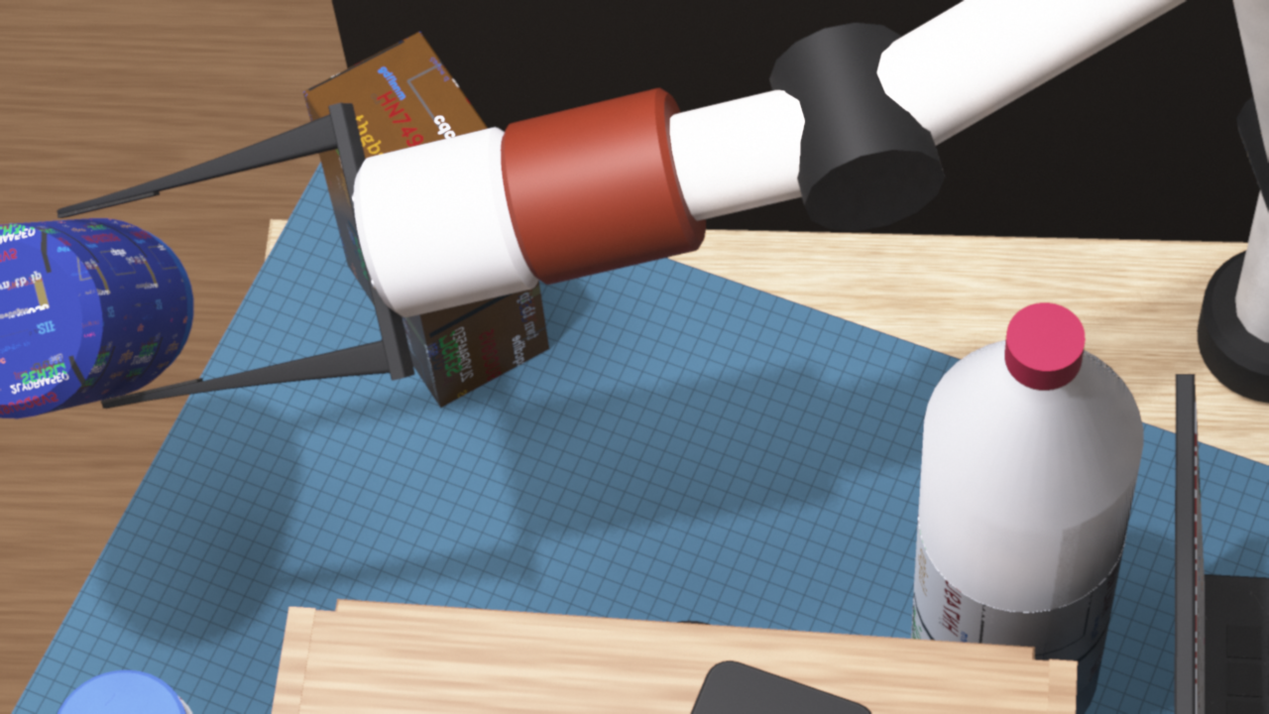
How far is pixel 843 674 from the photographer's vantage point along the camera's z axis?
1282 millimetres

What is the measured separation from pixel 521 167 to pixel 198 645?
37.5 cm

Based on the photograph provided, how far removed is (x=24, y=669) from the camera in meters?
2.367

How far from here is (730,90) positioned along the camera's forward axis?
188.6 cm

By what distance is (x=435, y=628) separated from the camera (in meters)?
1.301

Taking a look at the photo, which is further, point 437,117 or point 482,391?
point 482,391

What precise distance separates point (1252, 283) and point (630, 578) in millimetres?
325

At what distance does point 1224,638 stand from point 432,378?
0.396 meters

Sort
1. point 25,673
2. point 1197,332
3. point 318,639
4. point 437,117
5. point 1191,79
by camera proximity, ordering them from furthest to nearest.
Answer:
point 25,673
point 1191,79
point 1197,332
point 437,117
point 318,639

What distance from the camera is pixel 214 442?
154.4 cm

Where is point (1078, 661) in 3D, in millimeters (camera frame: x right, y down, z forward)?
(195, 134, 1375)

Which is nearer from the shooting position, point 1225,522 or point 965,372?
point 965,372

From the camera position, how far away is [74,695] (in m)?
1.353

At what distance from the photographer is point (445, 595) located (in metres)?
1.497

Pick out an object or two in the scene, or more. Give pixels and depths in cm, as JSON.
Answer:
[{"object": "jar", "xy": [86, 312], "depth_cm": 122.8}]

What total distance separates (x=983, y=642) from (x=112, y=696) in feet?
1.233

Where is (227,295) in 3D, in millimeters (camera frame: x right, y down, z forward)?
(-327, -50, 2518)

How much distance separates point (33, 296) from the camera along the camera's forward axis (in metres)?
1.230
